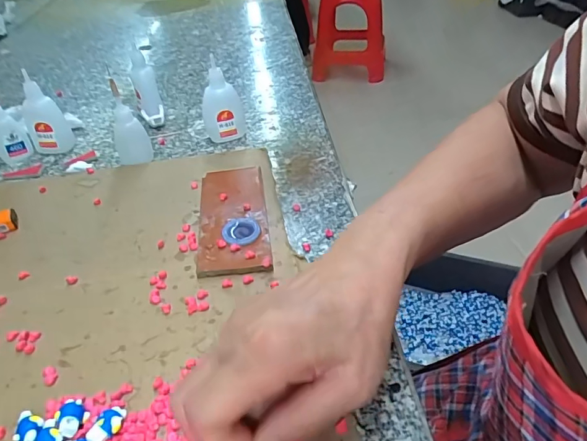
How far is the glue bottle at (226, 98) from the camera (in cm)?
46.9
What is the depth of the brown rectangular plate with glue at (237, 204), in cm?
37.6
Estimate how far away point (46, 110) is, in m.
0.461
